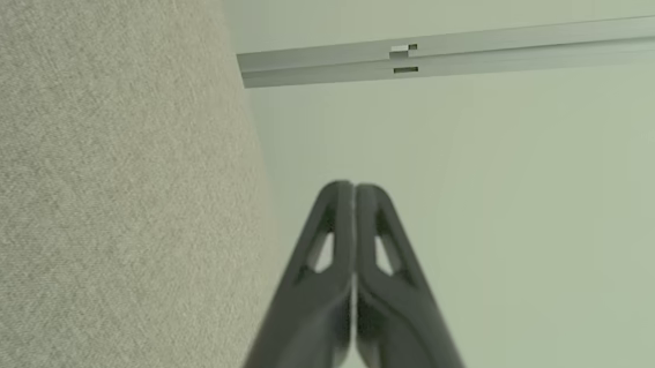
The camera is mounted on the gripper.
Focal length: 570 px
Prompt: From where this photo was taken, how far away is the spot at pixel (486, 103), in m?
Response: 0.783 metres

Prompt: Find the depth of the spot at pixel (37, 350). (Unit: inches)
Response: 7.4 inches

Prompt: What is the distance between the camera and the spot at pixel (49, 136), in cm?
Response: 19.6 centimetres

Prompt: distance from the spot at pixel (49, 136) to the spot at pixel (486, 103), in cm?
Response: 67.7 centimetres

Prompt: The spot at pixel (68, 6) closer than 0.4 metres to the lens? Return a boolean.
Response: true

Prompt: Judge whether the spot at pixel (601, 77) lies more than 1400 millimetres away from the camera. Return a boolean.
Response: false

